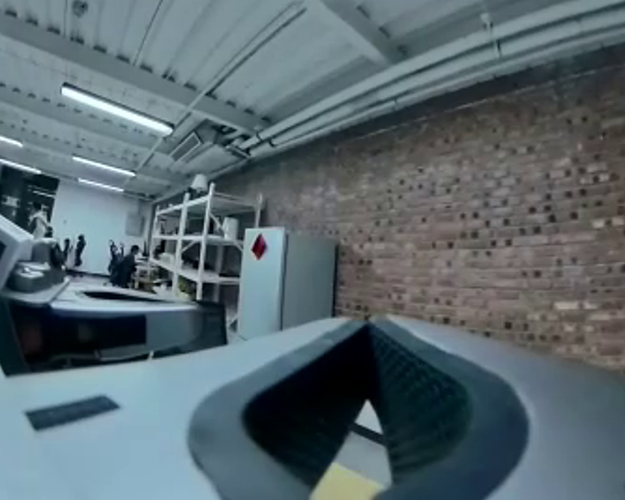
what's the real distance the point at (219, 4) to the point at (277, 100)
1.22m.
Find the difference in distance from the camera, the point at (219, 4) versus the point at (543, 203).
0.22m.
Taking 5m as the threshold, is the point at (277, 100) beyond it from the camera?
No.
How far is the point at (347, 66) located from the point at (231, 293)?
2.82m.
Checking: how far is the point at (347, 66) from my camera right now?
1.90m.
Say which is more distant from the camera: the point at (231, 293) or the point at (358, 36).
The point at (231, 293).
